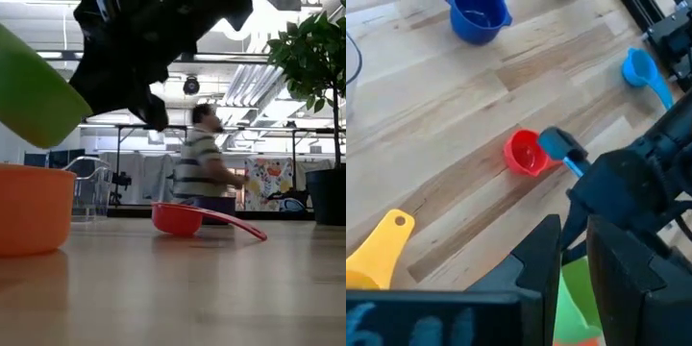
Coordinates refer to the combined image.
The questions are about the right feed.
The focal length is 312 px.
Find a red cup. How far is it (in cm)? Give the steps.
Position in the image: (526, 152)
Endpoints: (511, 134), (540, 173)
Apparent size = sqrt((540 - 511)**2 + (173 - 134)**2) = 49 px
Actual size ~ 6.3 cm
Depth = focal length * actual size / apparent size = 312 * 6.3 / 49 = 40.1 cm
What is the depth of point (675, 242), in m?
0.54
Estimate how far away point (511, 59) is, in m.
0.48
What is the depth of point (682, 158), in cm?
22.3
